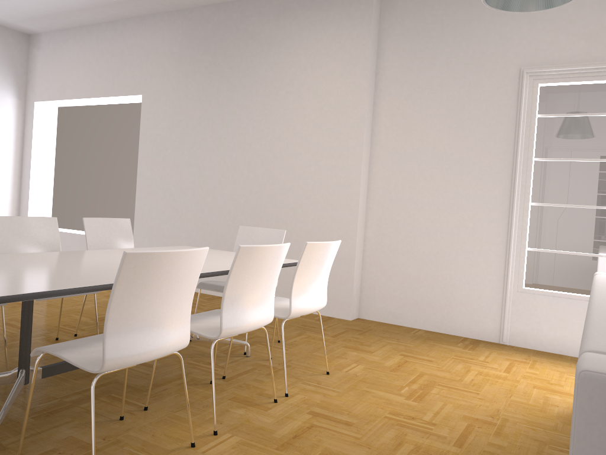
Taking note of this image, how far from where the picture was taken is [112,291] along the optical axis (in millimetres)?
1960

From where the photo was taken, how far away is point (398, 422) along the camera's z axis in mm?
2856

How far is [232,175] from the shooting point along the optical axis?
6163mm

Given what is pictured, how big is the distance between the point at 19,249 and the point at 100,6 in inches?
168

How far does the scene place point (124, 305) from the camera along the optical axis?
79.3 inches

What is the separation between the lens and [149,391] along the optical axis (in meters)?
2.78

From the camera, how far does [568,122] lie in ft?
15.2

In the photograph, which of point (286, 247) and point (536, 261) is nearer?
point (286, 247)

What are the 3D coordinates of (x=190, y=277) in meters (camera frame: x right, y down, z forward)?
(-0.49, 0.27, 2.29)

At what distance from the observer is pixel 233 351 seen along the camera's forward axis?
4.00 meters

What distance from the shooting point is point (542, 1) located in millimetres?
2754

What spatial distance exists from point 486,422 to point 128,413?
1.95 m

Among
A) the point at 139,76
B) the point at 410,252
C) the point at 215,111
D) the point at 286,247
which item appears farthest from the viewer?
the point at 139,76

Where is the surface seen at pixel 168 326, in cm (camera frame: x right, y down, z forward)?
(-57, 47, 223)

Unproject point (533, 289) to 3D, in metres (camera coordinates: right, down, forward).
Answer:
(2.07, 0.65, 4.71)

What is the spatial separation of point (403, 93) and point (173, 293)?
3822 mm

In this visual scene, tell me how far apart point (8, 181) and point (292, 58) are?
5.10m

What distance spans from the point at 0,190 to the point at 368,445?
745 cm

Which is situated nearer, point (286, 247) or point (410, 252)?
point (286, 247)

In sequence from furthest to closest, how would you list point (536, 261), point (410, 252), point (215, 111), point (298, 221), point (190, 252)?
1. point (215, 111)
2. point (298, 221)
3. point (410, 252)
4. point (536, 261)
5. point (190, 252)

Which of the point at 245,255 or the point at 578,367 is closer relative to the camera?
the point at 578,367

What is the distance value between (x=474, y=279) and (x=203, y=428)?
10.5 ft

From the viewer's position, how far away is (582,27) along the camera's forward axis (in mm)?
4540
